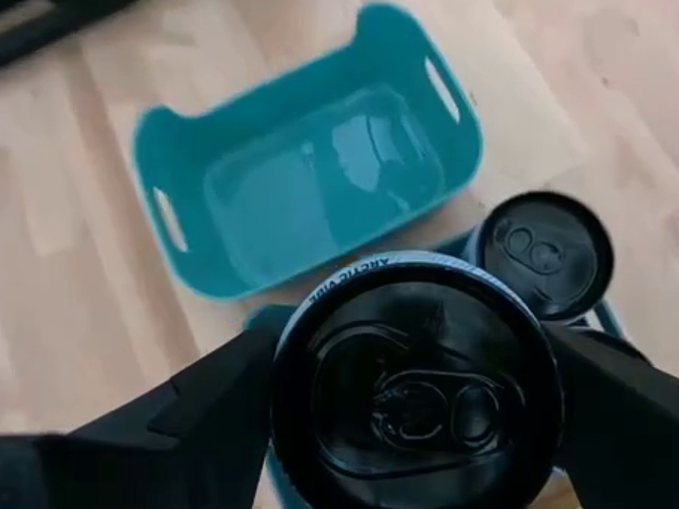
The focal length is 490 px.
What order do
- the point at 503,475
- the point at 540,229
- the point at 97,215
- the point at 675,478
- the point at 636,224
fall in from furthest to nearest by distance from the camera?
1. the point at 97,215
2. the point at 636,224
3. the point at 540,229
4. the point at 503,475
5. the point at 675,478

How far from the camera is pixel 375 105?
1.247 ft

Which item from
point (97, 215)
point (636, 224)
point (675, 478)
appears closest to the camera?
point (675, 478)

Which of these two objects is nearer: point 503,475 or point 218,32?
point 503,475

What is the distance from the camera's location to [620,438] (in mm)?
72

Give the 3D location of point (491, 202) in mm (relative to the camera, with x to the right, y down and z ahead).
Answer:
(114, -39, 356)

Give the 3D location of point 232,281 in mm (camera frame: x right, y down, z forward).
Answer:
(-75, 19, 345)

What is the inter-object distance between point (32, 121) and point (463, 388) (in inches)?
18.55

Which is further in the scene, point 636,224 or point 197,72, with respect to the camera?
point 197,72

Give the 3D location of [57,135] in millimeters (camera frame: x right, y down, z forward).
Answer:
(-242, -103, 424)

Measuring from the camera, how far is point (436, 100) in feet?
1.09

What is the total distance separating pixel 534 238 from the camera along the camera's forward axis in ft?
0.63

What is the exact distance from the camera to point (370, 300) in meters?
0.09

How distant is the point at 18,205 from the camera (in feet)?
1.36

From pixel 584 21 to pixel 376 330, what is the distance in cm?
39.4

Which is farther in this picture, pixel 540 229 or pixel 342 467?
pixel 540 229

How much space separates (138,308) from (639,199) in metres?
0.39

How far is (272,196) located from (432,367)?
0.31 meters

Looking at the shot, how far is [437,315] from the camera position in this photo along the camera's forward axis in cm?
9.1

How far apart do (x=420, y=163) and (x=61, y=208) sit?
0.30m

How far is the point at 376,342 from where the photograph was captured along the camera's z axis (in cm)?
9.1

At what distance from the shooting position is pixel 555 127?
14.16 inches

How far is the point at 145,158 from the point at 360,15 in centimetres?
17.2
